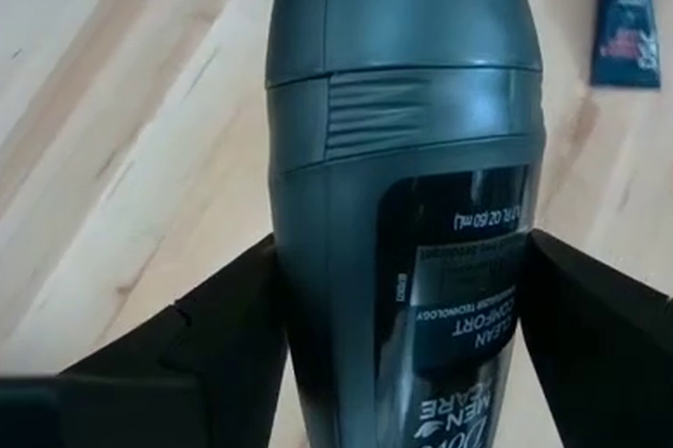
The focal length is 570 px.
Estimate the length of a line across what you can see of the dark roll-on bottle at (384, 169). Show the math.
True span ≈ 4.2 cm
Opposite edges: (270, 169), (538, 169)
Apparent span = 538 − 270 = 268 px
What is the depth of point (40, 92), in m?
0.344
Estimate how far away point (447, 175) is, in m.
0.079
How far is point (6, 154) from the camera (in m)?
0.331
